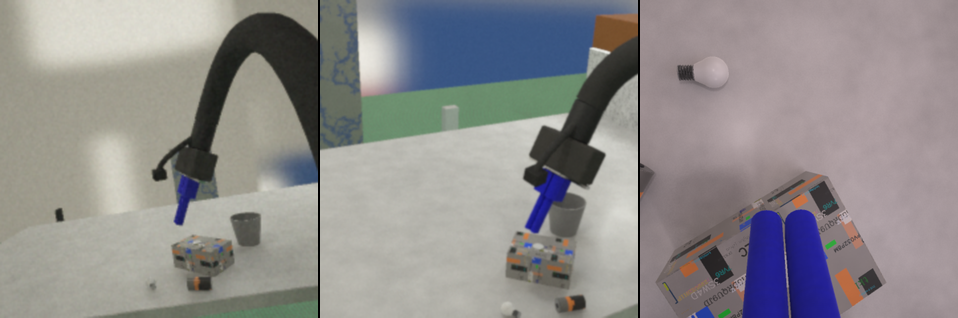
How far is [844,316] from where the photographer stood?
25.2 cm

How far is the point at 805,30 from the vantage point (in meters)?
0.24

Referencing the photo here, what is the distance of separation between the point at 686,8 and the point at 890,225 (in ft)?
0.83

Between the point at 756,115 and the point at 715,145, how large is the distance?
0.04m

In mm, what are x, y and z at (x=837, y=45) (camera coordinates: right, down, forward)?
(33, -99, 245)

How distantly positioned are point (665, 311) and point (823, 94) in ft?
0.73

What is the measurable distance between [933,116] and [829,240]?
164 mm

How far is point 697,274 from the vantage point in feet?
0.55

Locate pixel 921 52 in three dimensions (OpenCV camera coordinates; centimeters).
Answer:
(11.2, -9.8, 26.4)

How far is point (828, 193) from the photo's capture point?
0.18 meters

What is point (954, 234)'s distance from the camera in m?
0.28

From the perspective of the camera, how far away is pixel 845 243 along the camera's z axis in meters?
0.19

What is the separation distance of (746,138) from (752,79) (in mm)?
49

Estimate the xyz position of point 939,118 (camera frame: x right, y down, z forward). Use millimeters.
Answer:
(130, -38, 270)

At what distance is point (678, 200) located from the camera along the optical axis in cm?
21.6

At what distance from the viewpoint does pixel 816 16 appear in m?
0.24

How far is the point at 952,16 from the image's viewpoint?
0.27 metres
